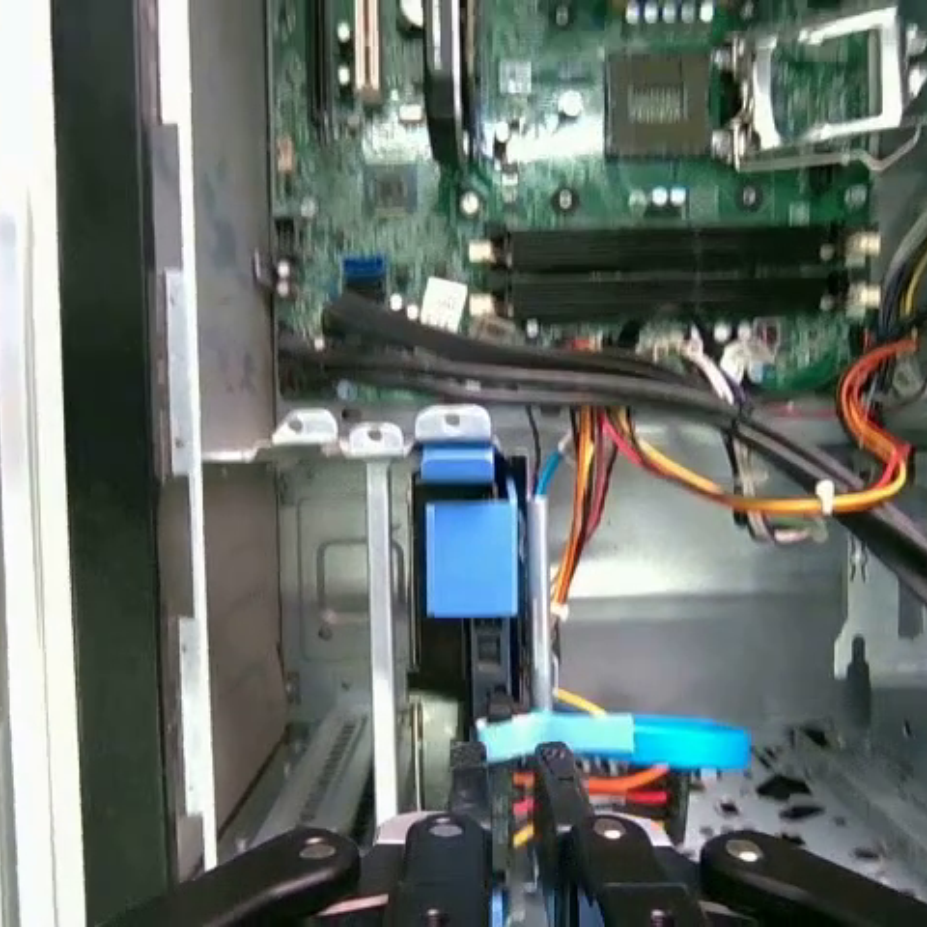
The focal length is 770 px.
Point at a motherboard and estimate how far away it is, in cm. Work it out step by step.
Location: (501, 168)
Opposite edges: (273, 196), (868, 196)
Size in the image = 868 − 273 = 595 px
Real size ≈ 24.3 cm
Distance from the camera = focal length × real size ÷ size in the image = 770 × 24.3 ÷ 595 = 31.4 cm
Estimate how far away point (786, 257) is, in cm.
30.5
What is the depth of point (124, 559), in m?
0.16
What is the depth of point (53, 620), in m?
0.34
